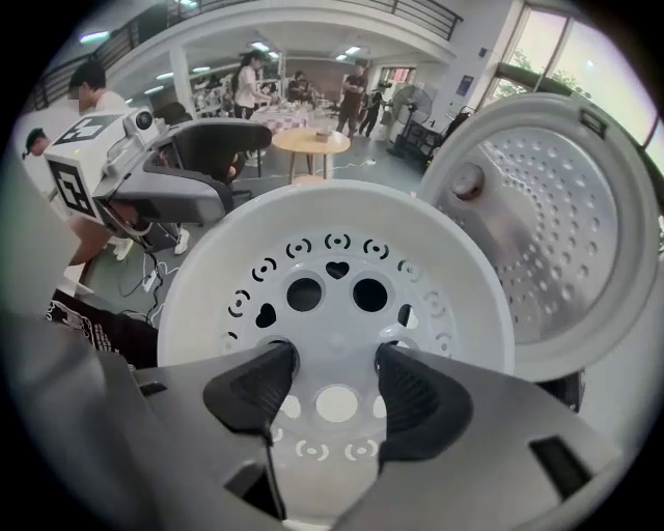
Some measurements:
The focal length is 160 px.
point (394, 141) camera depth:
12 feet
foreground pick, point (272, 186) vs point (390, 182):
Point (272, 186)
point (410, 182) to point (394, 141) dist:
8 feet
point (410, 182) camera distance:
8 feet
point (416, 171) z distance from camera:
10 feet
